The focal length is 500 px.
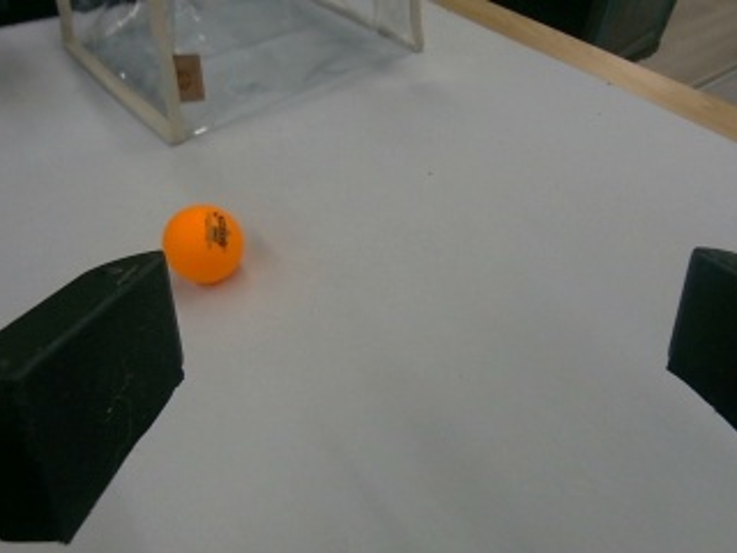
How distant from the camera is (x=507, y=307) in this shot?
26.0 cm

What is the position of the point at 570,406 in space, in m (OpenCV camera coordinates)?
(0.091, 0.059, 0.222)

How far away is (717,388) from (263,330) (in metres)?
0.205

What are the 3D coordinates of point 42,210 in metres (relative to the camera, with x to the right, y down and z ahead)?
(-0.199, -0.040, 0.313)

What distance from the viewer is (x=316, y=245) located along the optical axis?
29.2 cm

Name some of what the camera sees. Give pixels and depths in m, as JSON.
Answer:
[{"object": "small brown tag", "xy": [187, 77], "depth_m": 0.340}, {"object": "orange ball", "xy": [203, 243], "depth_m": 0.247}]

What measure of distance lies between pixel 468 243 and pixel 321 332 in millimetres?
104

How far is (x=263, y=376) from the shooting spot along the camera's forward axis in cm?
23.4

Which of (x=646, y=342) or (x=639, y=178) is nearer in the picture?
(x=646, y=342)

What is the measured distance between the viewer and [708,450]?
0.678 ft

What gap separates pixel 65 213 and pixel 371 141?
0.667 feet

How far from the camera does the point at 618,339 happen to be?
24.6 centimetres

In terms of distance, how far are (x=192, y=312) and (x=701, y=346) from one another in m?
0.231

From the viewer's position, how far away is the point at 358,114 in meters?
0.389

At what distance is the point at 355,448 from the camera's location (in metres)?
0.211

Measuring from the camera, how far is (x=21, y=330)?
6.4cm

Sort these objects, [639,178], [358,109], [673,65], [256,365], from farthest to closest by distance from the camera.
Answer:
1. [673,65]
2. [358,109]
3. [639,178]
4. [256,365]

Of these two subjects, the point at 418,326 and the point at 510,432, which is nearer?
the point at 510,432
